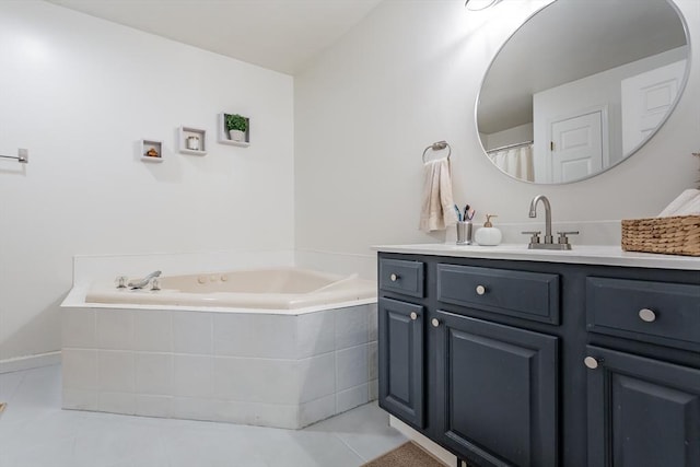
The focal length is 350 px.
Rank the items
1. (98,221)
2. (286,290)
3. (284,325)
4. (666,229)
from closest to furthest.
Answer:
(666,229), (284,325), (98,221), (286,290)

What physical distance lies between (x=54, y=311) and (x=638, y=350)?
314 cm

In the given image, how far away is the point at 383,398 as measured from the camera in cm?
151

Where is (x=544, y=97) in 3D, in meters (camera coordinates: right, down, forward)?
(0.83, -0.58, 1.49)

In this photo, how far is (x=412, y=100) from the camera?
2.10m

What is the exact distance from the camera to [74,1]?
2.34m

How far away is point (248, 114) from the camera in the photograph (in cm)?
316

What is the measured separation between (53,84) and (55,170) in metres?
0.58

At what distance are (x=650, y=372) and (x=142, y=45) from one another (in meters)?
3.42

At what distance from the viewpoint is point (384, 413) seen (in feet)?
5.70

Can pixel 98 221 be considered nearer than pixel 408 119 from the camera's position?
No

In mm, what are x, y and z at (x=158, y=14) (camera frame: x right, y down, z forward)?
(-1349, -1537, 2457)

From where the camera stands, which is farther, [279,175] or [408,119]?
[279,175]

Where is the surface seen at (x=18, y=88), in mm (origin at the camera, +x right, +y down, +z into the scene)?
(-2167, -950, 2283)

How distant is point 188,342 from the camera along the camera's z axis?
1.70 metres

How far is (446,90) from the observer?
6.19 feet

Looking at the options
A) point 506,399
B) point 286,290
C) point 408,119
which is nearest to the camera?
point 506,399

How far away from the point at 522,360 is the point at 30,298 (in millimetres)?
2940

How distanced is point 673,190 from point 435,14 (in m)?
1.46

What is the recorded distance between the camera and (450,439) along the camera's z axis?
4.01ft

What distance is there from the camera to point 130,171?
8.66 feet

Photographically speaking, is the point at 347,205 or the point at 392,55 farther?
the point at 347,205

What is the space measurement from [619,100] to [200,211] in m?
2.80
